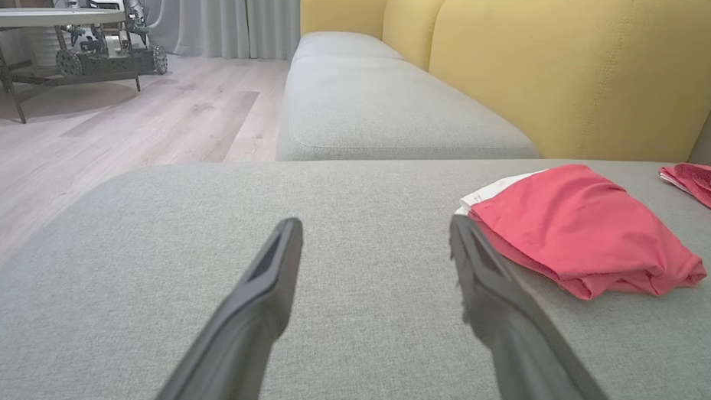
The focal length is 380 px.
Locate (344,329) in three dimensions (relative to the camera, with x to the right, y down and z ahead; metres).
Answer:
(-0.008, 0.095, 0.276)

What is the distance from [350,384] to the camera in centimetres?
24.4

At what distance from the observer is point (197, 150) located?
1.573 m

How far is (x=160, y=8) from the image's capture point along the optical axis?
11.617 feet

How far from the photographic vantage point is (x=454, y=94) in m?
1.085

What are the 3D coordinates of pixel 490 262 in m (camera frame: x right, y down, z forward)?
(0.031, 0.014, 0.085)

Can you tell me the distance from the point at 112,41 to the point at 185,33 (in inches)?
45.19

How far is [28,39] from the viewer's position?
2.805m

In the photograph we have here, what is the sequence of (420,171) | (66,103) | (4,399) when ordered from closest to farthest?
1. (4,399)
2. (420,171)
3. (66,103)

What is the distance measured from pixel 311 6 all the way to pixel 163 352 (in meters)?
3.042

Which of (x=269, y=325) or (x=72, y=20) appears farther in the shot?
(x=72, y=20)

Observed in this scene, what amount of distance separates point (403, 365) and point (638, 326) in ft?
0.647

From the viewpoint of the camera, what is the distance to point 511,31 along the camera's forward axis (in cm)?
99.9

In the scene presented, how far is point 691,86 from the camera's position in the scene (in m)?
0.694

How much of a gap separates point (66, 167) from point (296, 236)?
1.645 m

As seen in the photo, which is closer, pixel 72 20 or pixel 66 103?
pixel 72 20

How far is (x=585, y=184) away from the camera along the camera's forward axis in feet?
1.205

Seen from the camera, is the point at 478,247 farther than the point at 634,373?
No

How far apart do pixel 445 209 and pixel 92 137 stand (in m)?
1.779

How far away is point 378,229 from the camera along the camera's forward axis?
0.380 meters

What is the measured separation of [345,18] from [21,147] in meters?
2.193

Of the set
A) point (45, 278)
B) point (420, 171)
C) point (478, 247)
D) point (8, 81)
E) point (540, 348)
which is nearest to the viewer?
point (540, 348)

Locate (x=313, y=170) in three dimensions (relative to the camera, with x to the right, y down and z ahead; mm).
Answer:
(-58, -42, 524)
